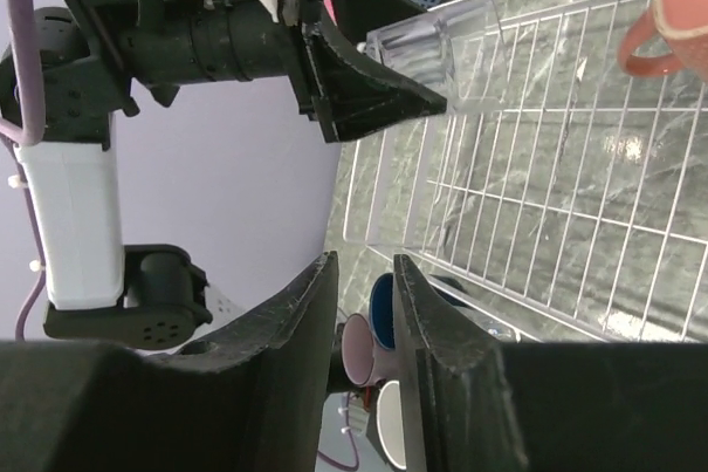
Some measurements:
What is the distance that the fingertips are from the mug @ (696,9)? Roughly is fine. Answer: ~19 centimetres.
